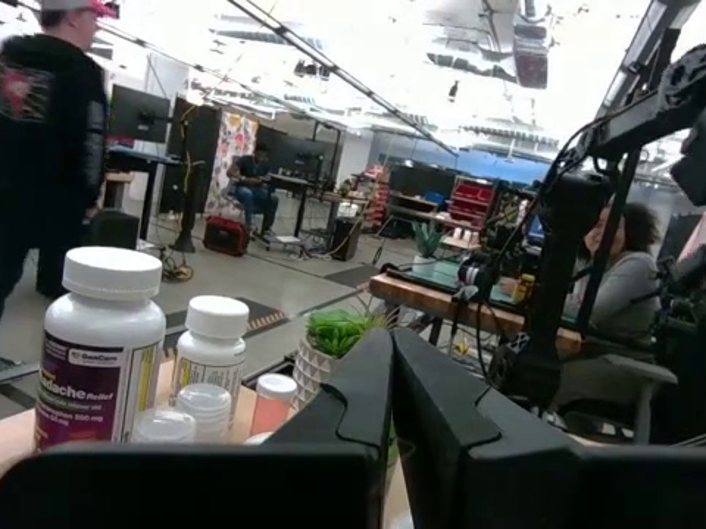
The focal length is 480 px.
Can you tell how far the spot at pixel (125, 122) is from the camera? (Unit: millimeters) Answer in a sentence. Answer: The spot at pixel (125, 122) appears at a camera distance of 3946 millimeters.
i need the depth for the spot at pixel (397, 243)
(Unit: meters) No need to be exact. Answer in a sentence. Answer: Seen from the camera, the spot at pixel (397, 243) lies at a depth of 6.22 meters.
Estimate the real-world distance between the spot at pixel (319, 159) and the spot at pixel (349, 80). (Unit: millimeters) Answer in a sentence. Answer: The segment joining the spot at pixel (319, 159) and the spot at pixel (349, 80) has a length of 983 millimeters.
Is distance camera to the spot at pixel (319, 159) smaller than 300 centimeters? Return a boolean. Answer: false
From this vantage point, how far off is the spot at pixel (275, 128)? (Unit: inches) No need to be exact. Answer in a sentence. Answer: Looking through the camera, the spot at pixel (275, 128) is about 229 inches away.
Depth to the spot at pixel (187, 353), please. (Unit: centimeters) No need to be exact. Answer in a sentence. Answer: The camera sees the spot at pixel (187, 353) at a depth of 33 centimeters.
